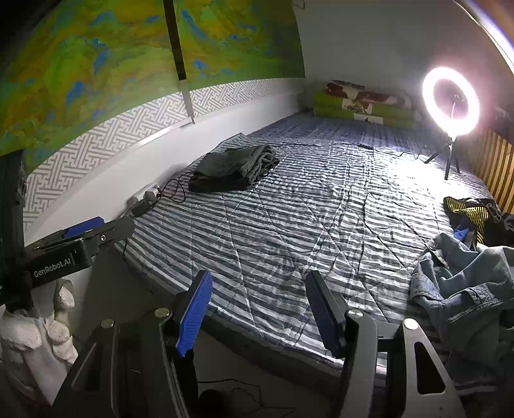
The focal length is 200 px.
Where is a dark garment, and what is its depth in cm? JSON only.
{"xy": [234, 168], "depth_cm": 61.3}
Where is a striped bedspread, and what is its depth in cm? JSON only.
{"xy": [350, 212], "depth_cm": 46.2}
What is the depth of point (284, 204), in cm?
53.8
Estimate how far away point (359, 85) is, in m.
1.283
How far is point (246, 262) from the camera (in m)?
0.408
